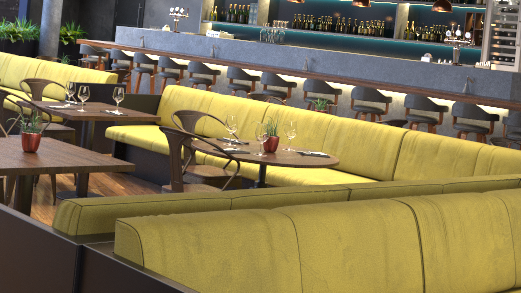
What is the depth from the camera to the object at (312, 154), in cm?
612.8
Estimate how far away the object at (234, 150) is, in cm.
589.1
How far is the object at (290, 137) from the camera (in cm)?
624.7
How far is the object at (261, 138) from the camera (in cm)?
585.0
